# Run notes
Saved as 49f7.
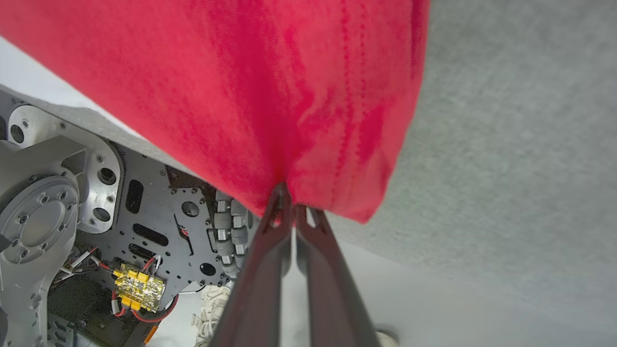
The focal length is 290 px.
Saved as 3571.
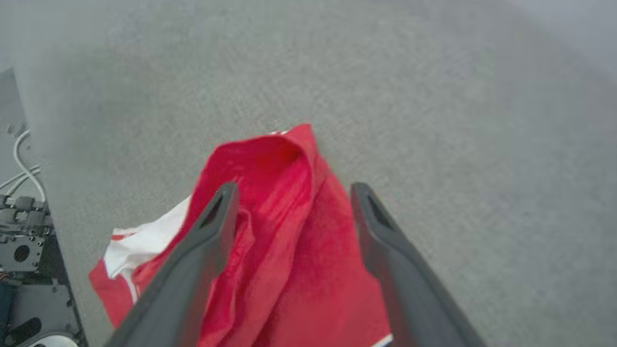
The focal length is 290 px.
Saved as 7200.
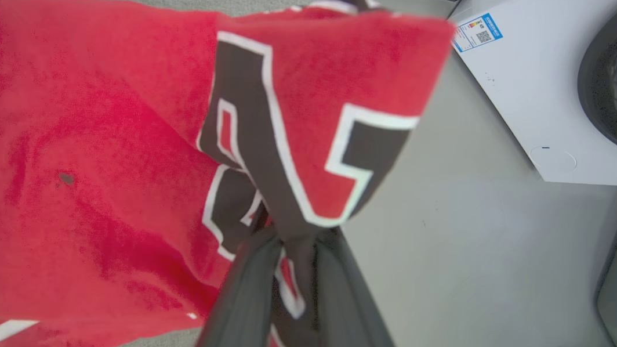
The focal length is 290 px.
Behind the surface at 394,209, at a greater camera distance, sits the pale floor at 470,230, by 3.8 inches.
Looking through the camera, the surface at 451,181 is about 28.1 inches away.
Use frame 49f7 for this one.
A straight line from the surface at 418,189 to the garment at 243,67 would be 3.4 inches long.
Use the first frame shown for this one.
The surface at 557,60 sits 3.8 inches from the camera.
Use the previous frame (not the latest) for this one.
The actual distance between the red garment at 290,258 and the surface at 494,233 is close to 4.9 inches.
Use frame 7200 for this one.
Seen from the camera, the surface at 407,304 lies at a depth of 26.2 inches.
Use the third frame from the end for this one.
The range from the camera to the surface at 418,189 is 4.9 inches.
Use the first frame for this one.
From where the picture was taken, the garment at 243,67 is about 4.0 inches away.
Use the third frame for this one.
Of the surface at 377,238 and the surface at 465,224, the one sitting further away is the surface at 465,224.
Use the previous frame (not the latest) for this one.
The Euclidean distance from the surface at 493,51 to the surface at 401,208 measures 6.4 inches.
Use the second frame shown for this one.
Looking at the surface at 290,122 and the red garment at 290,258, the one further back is the surface at 290,122.
